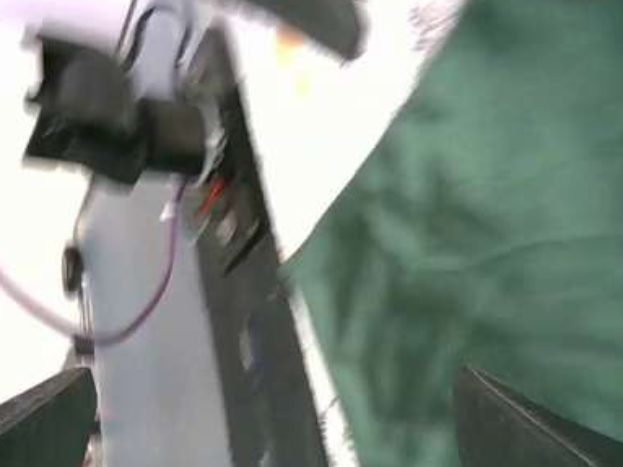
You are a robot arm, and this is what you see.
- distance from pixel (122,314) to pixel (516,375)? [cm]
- It comes to 57 centimeters.
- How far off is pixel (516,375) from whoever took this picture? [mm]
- Approximately 241 millimeters.
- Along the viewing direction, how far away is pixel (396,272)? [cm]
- Roughly 30 centimeters from the viewpoint.
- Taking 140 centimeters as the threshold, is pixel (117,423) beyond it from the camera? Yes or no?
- No.
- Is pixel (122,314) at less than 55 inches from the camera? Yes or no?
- Yes.
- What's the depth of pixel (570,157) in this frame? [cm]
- That's 23 centimeters.
